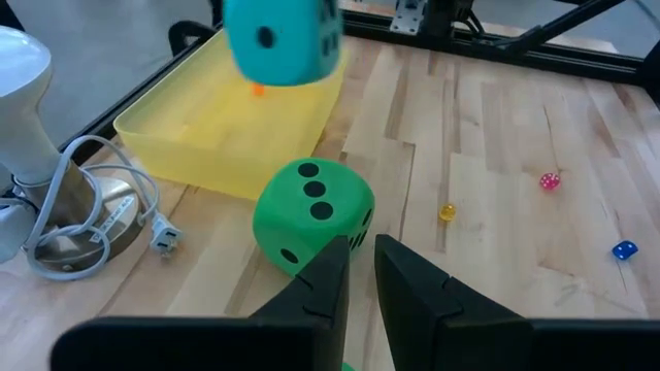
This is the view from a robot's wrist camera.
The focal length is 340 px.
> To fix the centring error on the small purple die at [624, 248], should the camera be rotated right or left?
Right
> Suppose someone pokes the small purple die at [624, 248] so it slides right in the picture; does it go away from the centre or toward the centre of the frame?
Away from the centre
